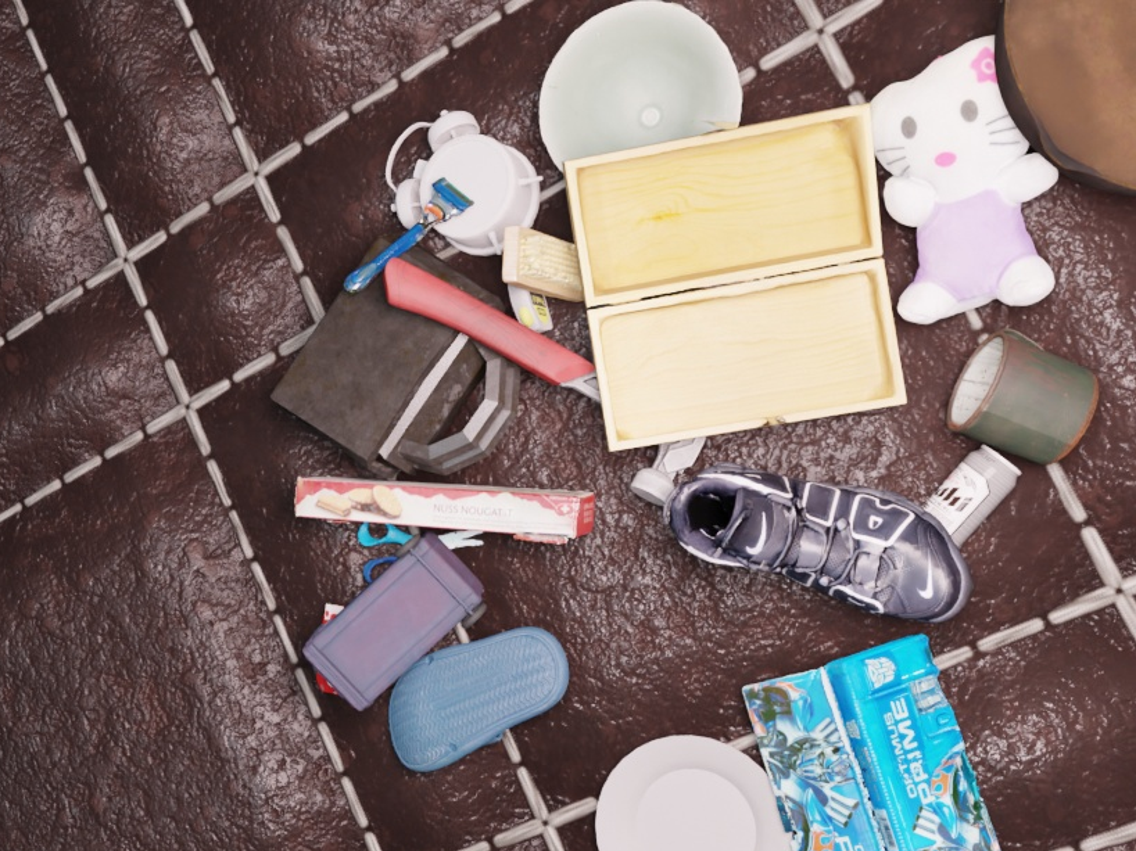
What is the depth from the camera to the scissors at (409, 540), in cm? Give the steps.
Opposite edges: (364, 562), (483, 543)
Actual span parallel to the image plane ≈ 11.6 cm
Span in pixels = √((483 - 364)² + (562 - 543)²) = 121 px
Focal length ≈ 1270 px
Distance from the camera = focal length × actual span / span in pixels = 1270 × 11.6 / 121 = 121.8 cm
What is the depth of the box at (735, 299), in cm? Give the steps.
Opposite edges: (583, 302), (883, 253)
Actual span parallel to the image plane ≈ 25.3 cm
Span in pixels = √((883 - 583)² + (302 - 253)²) = 304 px
Distance from the camera = focal length × actual span / span in pixels = 1270 × 25.3 / 304 = 105.7 cm
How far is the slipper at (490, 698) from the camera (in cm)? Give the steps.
Opposite edges: (390, 735), (562, 646)
Actual span parallel to the image plane ≈ 18.1 cm
Span in pixels = √((562 - 390)² + (735 - 646)²) = 194 px
Distance from the camera = focal length × actual span / span in pixels = 1270 × 18.1 / 194 = 118.5 cm
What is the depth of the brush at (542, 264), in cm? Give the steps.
Opposite edges: (501, 254), (582, 279)
Actual span parallel to the image plane ≈ 7.4 cm
Span in pixels = √((582 - 501)² + (279 - 254)²) = 85 px
Distance from the camera = focal length × actual span / span in pixels = 1270 × 7.4 / 85 = 110.6 cm
